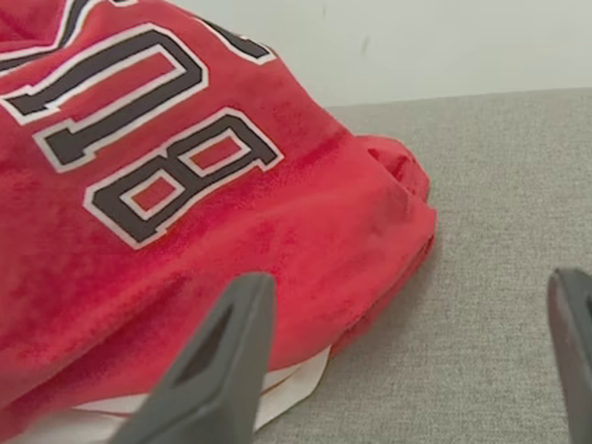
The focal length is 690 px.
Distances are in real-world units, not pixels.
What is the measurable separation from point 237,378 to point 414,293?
0.184m

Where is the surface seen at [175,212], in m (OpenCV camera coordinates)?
(-0.037, -0.003, 0.227)

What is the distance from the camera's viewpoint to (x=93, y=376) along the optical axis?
21.3 centimetres

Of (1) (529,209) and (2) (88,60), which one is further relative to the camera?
(1) (529,209)

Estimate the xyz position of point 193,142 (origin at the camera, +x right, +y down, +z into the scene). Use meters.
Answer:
(-0.031, -0.025, 0.230)

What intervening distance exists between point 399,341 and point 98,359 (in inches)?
3.95

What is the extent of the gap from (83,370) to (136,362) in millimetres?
15

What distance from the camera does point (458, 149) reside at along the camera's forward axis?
372mm

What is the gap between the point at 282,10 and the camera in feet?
2.118

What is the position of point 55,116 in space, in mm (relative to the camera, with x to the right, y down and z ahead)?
(-62, -28, 199)

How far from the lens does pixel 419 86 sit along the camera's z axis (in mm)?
639

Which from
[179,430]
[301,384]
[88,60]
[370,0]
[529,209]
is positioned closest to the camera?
[179,430]

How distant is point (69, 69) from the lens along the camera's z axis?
20.7 centimetres

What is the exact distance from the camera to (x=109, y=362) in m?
0.212

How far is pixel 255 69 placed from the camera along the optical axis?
24.9 cm

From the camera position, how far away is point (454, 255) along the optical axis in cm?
28.2

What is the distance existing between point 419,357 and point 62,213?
12.2 centimetres

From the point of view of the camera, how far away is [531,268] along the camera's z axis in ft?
0.861

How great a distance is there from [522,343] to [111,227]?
139 millimetres

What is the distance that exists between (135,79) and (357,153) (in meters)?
0.089

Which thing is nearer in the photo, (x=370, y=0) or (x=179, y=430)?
(x=179, y=430)

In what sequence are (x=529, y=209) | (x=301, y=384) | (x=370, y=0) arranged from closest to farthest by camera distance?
1. (x=301, y=384)
2. (x=529, y=209)
3. (x=370, y=0)
